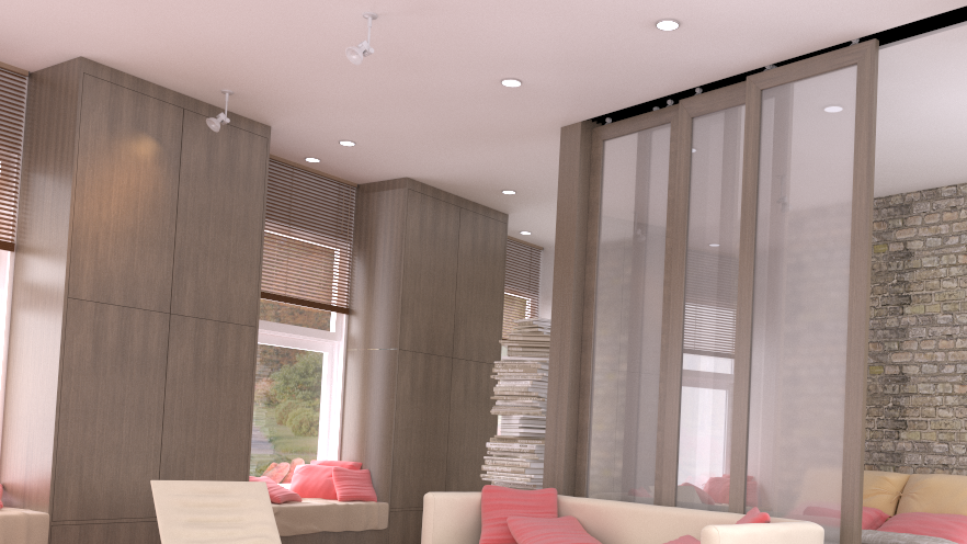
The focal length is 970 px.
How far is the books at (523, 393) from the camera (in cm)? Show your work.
Opposite edges: (493, 392), (546, 393)
Real span: about 43.1 cm
Apparent span = sqrt((546 - 493)^2 + (393 - 392)^2) = 53 px
Distance from the camera = focal length * real span / apparent span = 970 * 43.1 / 53 = 788.8 cm
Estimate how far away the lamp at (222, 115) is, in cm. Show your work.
Opposite edges: (232, 92), (211, 130)
Real span: about 27.9 cm
Apparent span = sqrt((232 - 211)^2 + (130 - 92)^2) = 43 px
Distance from the camera = focal length * real span / apparent span = 970 * 27.9 / 43 = 629.4 cm
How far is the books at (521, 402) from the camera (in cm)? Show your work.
Opposite edges: (496, 401), (546, 402)
Real span: about 40.1 cm
Apparent span = sqrt((546 - 496)^2 + (402 - 401)^2) = 50 px
Distance from the camera = focal length * real span / apparent span = 970 * 40.1 / 50 = 777.9 cm
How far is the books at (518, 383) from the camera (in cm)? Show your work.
Opposite edges: (496, 385), (547, 382)
Real span: about 40.7 cm
Apparent span = sqrt((547 - 496)^2 + (385 - 382)^2) = 51 px
Distance from the camera = focal length * real span / apparent span = 970 * 40.7 / 51 = 774.1 cm
